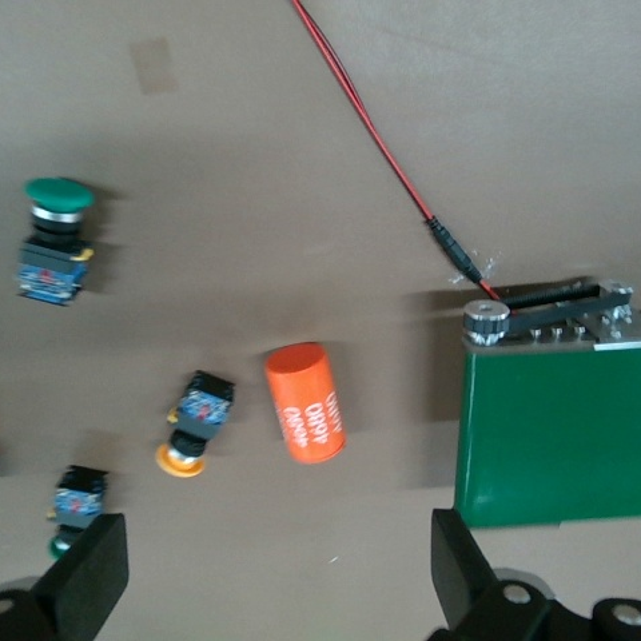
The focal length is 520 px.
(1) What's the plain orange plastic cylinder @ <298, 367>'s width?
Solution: Around 4.5 cm.
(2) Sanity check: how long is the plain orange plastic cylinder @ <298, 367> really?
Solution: Around 9.0 cm.
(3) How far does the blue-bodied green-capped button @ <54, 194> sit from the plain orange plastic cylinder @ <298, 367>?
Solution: Around 19.3 cm.
